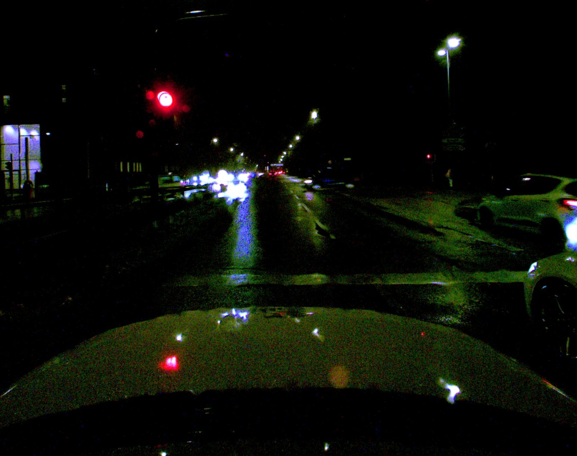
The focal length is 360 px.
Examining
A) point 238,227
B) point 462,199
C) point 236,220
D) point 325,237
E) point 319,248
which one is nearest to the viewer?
point 319,248

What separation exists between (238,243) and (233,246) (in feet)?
0.83

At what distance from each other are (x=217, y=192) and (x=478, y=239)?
10.1 meters

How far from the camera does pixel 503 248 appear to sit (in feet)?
23.7

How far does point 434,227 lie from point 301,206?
6844mm

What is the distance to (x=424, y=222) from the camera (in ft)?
34.8

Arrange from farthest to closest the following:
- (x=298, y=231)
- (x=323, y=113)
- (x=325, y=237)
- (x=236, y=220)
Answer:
(x=323, y=113) > (x=236, y=220) > (x=298, y=231) > (x=325, y=237)

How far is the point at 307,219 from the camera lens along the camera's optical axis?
1158cm

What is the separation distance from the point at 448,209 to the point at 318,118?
1740 inches

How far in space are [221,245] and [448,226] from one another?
603cm

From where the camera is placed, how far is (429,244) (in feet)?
25.4

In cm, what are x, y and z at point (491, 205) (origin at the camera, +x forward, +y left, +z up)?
(917, -506, 58)

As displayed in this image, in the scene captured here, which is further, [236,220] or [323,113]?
[323,113]

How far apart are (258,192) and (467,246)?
117 feet

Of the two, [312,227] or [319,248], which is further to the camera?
[312,227]

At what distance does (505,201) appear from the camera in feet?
28.2

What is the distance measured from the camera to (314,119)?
5455 cm

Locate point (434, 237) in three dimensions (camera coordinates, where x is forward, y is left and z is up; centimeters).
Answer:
(840, -331, -19)

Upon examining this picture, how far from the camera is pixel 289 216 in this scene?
1246 centimetres

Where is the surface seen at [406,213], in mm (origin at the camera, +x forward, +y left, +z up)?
(12744, -4128, 496)

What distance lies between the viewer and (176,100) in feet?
27.9

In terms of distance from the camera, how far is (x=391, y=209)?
14.2 m
